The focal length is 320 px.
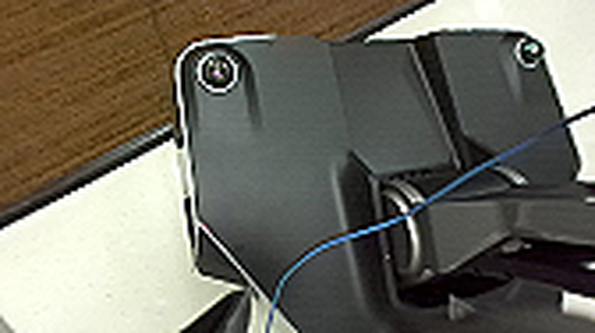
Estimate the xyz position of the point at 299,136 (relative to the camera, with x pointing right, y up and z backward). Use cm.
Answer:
(0.3, 4.1, -43.3)

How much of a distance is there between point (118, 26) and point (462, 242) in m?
0.747

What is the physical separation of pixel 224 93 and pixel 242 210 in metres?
0.156

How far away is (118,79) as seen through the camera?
2.192 ft

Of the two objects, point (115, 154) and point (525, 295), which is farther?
point (115, 154)

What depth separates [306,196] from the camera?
413 millimetres

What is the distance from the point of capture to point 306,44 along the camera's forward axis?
46.8 cm

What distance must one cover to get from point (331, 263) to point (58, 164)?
57.7 cm

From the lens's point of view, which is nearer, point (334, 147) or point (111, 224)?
point (334, 147)

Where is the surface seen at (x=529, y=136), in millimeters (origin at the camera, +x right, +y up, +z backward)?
(388, 51, -537)

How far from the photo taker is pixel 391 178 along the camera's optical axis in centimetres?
42.7

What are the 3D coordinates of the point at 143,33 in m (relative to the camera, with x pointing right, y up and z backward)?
(-0.329, 0.285, -0.687)

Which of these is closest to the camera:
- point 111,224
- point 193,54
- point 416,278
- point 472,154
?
point 416,278

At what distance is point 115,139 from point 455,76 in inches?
25.59

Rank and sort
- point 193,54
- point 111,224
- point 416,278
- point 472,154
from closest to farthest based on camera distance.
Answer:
point 416,278 → point 193,54 → point 472,154 → point 111,224

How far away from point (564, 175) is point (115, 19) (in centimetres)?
90.2

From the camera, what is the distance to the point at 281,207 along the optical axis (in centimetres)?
40.5

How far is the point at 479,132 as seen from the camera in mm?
512

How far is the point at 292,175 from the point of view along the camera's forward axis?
41.8cm

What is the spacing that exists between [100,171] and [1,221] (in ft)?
0.613

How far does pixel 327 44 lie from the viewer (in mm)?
463

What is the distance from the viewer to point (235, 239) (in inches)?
15.22

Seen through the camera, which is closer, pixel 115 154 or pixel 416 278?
pixel 416 278
